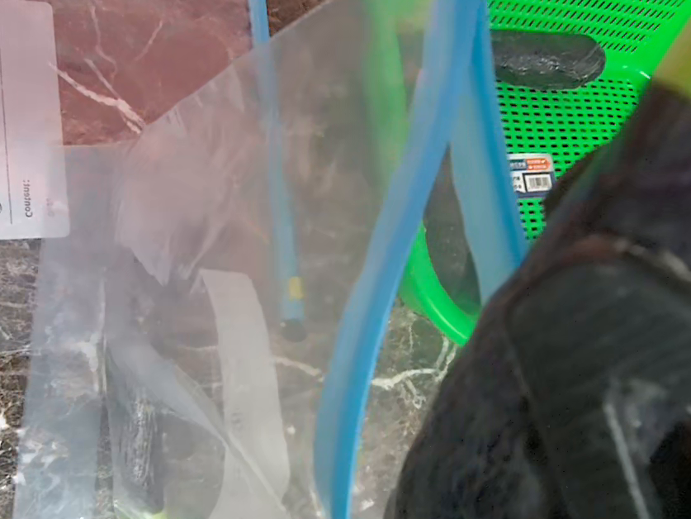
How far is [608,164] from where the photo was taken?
0.065m

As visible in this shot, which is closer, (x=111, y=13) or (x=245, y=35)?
(x=111, y=13)

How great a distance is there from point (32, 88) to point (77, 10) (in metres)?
0.058

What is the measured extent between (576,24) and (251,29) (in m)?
0.275

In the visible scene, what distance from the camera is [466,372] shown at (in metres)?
0.079

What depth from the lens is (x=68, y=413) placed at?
312mm

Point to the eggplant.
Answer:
[470,516]

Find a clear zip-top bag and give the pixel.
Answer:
(255, 310)

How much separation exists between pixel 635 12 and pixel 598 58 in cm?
4.8

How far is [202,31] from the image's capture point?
1.299 ft

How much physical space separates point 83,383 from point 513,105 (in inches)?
15.21

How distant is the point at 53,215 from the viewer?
1.095 ft

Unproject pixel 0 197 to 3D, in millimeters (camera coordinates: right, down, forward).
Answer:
(-200, -32, 326)

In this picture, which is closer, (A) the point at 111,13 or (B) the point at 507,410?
(B) the point at 507,410

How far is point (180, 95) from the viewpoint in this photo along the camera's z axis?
379mm

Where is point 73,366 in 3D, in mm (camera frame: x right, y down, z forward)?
(-158, 59, 319)

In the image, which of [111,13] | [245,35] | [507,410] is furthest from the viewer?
[245,35]

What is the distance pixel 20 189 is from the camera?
33.1 centimetres

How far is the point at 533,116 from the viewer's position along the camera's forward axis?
488 mm
